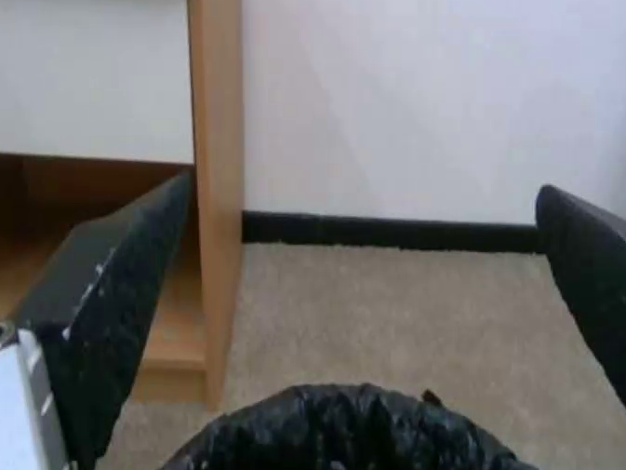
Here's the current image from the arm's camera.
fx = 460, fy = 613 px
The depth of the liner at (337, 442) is 30.2 centimetres.
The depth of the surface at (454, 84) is 78.8 centimetres.
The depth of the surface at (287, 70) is 77.3 centimetres.
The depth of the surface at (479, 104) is 80.4 centimetres.
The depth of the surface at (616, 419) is 65.5 centimetres.
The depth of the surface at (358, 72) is 77.6 centimetres.
